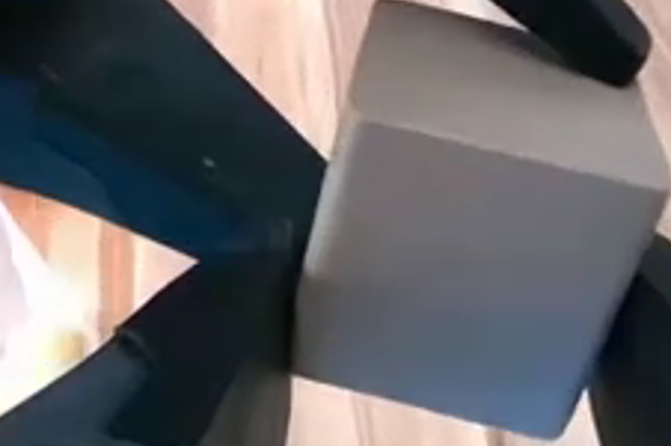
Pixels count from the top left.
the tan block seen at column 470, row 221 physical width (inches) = 1.2
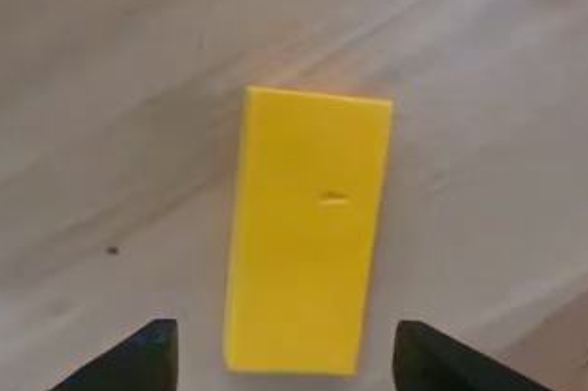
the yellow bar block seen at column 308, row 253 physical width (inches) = 1.2
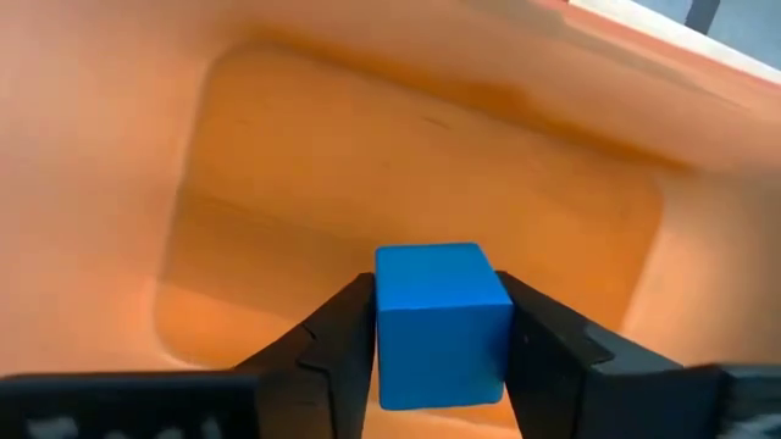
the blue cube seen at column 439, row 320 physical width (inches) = 1.2
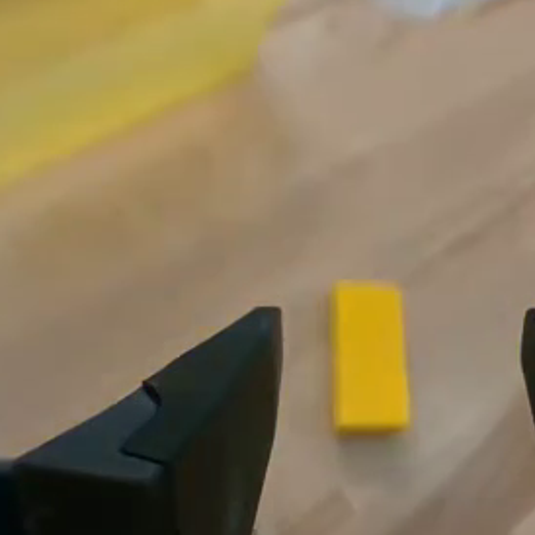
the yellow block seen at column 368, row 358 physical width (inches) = 1.2
